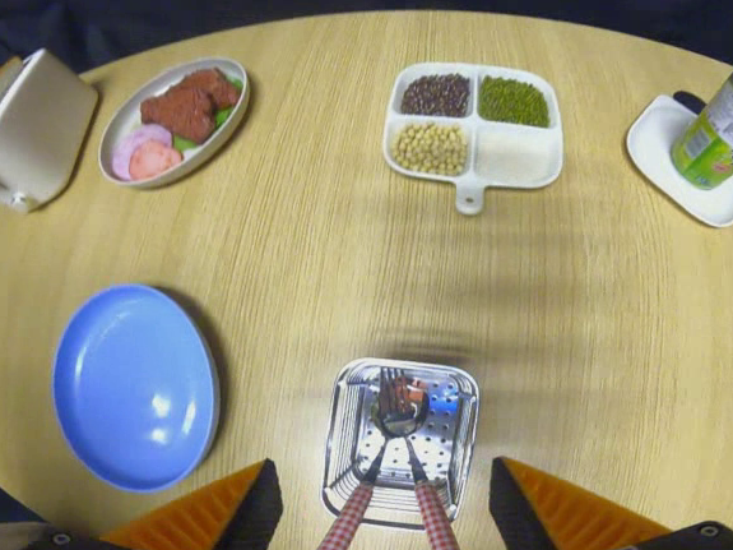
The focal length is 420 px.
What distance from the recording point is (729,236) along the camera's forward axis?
27.0cm

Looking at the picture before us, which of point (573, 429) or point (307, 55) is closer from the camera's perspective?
point (573, 429)

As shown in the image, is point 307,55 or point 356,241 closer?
point 356,241

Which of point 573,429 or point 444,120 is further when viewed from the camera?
point 444,120

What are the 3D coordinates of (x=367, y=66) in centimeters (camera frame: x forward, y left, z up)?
(40.2, 0.1, 25.9)

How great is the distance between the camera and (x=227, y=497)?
0.108m

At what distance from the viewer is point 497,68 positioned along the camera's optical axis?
353mm

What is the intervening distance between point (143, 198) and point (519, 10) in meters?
0.547

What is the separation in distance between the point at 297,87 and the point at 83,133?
0.322 metres

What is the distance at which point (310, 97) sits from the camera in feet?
1.310

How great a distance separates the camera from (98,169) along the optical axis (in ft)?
1.422

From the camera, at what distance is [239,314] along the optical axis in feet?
1.092

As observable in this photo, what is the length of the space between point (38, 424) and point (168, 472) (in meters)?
0.218

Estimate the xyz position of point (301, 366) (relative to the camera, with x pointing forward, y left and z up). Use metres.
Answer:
(0.309, 0.050, -0.079)

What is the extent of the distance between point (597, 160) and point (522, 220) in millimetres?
106

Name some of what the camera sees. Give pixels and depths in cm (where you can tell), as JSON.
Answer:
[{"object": "blue plate", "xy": [135, 388], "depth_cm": 32.1}, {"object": "small white tray", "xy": [720, 204], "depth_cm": 27.5}, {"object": "wire cutlery holder", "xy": [403, 440]}, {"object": "fork", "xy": [435, 522]}, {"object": "round wooden table", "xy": [603, 336], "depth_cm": 27.2}, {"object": "white toaster-like box", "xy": [23, 130]}]

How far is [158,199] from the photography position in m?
0.392

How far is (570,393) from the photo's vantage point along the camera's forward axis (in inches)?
10.38
